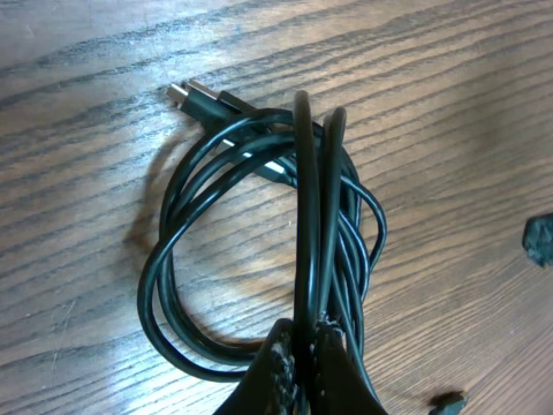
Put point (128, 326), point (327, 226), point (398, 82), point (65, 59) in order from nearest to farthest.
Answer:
point (327, 226)
point (65, 59)
point (128, 326)
point (398, 82)

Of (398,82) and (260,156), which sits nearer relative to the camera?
(260,156)

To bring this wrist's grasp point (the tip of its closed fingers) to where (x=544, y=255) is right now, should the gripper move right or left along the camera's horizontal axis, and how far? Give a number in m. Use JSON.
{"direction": "right", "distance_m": 0.114}

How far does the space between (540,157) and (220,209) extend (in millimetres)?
242

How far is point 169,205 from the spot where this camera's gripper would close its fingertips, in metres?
0.081

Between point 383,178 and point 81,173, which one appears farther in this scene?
point 383,178

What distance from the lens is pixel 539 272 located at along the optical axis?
292 millimetres

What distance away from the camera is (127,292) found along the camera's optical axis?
158 mm

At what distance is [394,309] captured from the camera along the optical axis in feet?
0.743

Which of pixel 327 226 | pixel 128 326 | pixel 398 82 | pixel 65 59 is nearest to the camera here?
pixel 327 226

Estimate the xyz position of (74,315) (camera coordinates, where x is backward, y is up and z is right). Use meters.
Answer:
(-0.152, -0.042, -0.078)

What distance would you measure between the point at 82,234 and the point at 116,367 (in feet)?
0.195

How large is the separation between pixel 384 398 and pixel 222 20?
23.7cm

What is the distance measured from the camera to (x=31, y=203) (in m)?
0.138

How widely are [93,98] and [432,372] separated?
26.4 cm

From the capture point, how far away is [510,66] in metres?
0.226

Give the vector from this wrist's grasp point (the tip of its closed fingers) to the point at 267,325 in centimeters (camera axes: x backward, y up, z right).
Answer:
(-9.5, -2.6, -1.2)

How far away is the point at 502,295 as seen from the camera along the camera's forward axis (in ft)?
0.903

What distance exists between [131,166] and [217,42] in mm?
59

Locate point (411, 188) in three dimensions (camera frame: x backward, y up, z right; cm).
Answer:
(-21.2, 1.1, 7.9)

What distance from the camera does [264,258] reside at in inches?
7.11

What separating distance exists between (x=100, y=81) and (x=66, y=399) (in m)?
0.125

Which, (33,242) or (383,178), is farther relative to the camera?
(383,178)

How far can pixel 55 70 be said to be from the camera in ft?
0.436

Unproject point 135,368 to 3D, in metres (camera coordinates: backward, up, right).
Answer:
(-0.166, -0.069, -0.060)

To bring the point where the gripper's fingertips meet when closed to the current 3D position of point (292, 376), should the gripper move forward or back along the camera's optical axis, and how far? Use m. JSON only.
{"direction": "back", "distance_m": 0.022}

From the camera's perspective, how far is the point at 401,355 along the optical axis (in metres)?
0.238
